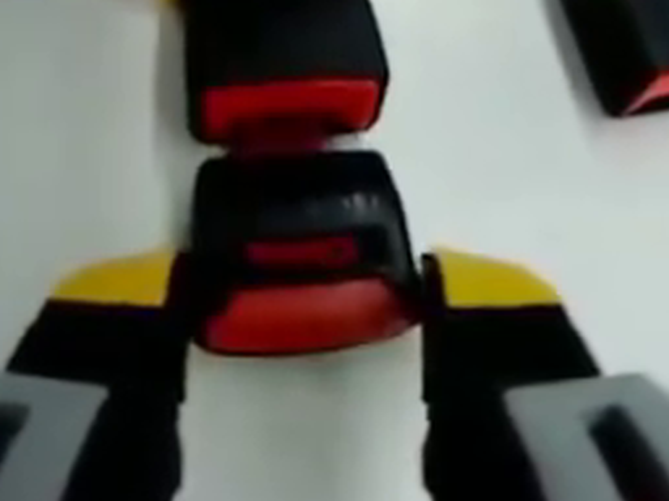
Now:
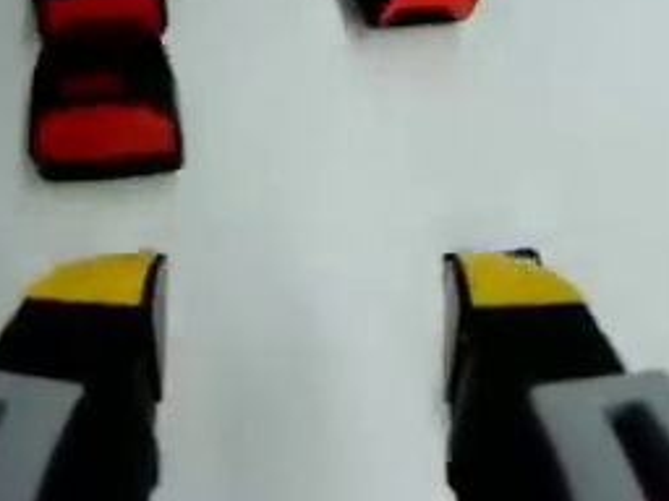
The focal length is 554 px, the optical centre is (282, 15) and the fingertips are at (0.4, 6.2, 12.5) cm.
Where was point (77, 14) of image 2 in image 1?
[252, 110]
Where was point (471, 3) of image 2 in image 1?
out of view
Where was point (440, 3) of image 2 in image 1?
out of view
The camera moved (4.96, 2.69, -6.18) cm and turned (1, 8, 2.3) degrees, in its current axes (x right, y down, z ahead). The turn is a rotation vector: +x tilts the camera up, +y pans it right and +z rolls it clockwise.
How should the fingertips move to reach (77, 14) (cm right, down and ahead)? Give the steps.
Match in image 1: (252, 110)
Lens distortion: small
Corrected for the turn = (252, 110) rotated by (-1, -8, -2.3) degrees = (177, 124)
Shift in y = 124 - 14 = 110 px
Pixels from centre = 124 - 15 = 109 px
Depth = (focal length * move down - pixels from centre * move ahead) / shift = (554 * 2.69 - 109 * (-6.18)) / 110 = (1490.26 - (-673.62)) / 110 = 2163.88 / 110 = 19.7 cm
Right of the camera ≈ -7.6 cm
Down from the camera ≈ 0.0 cm
Offset = (right, down, depth) - fingertips = (-7.6, 0.0, 19.7) - (0.4, 6.2, 12.5) = (-8.0, -6.2, 7.2) cm
Between the fingers? no
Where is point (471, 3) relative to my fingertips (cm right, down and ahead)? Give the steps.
Match in image 1: out of view, so can't triangulate
Depth by eye ≈ 23.8 cm
Right of the camera ≈ 8.5 cm
Down from the camera ≈ -0.5 cm
Offset = (right, down, depth) - fingertips = (8.5, -0.5, 23.8) - (0.4, 6.2, 12.5) = (8.1, -6.7, 11.3) cm
Between the fingers? no
